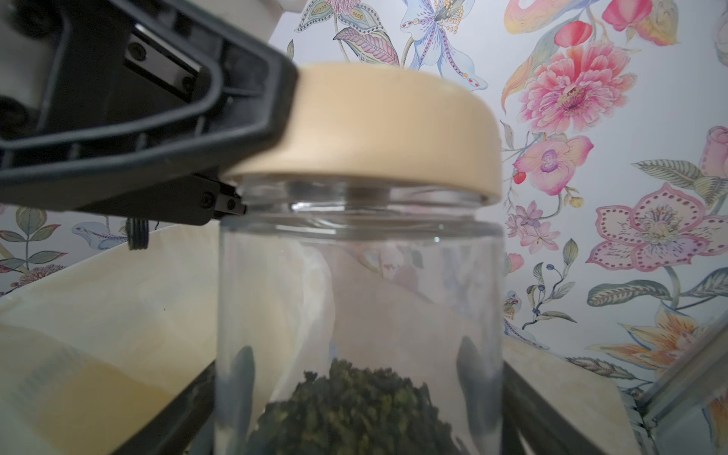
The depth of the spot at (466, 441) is 6.5 centimeters.
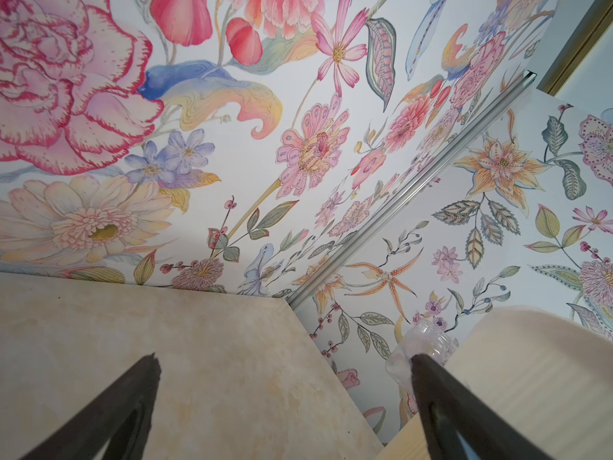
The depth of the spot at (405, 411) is 69.6 centimeters.
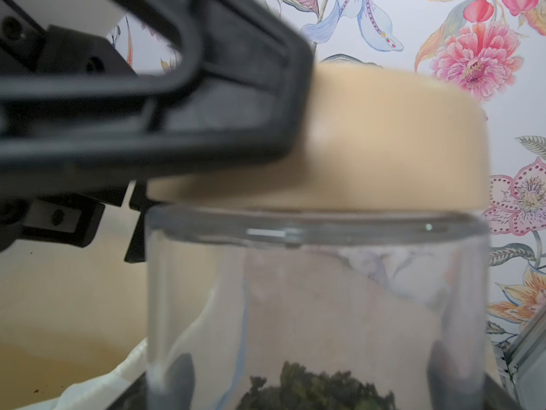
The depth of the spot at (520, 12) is 40.1 centimeters.
